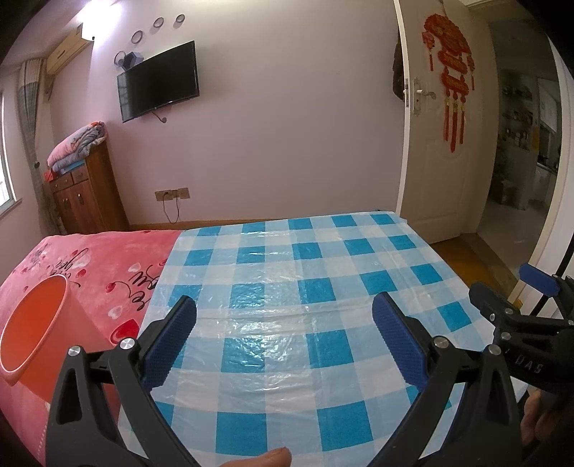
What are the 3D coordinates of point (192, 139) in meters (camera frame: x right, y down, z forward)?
(-0.659, -0.685, 1.397)

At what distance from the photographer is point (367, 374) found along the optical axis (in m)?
0.223

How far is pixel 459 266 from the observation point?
3.785ft

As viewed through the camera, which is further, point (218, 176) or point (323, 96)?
point (218, 176)

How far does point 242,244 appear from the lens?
48.1 cm

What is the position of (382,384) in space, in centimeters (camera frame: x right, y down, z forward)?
(12.3, 18.6, 20.6)

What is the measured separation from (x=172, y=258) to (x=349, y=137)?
132.3 centimetres

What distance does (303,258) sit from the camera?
0.431m

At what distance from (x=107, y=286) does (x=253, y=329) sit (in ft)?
1.838

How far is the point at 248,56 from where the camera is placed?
3.462 ft

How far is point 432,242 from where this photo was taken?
4.448ft

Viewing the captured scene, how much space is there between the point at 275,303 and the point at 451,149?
1384mm

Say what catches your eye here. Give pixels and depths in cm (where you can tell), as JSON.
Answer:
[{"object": "orange bin", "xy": [32, 327]}, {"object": "pink blanket", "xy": [90, 259]}, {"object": "blue-and-white checked plastic sheet", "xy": [305, 273], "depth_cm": 39.5}, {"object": "TV", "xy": [157, 81], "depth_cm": 107.1}, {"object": "wooden cabinet", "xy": [85, 193]}]

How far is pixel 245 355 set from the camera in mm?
257

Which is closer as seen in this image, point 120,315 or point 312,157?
point 120,315

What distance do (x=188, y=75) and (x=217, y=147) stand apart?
1.908 feet

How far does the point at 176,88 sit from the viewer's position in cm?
111.1

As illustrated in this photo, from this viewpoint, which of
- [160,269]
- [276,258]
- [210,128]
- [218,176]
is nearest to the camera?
[276,258]
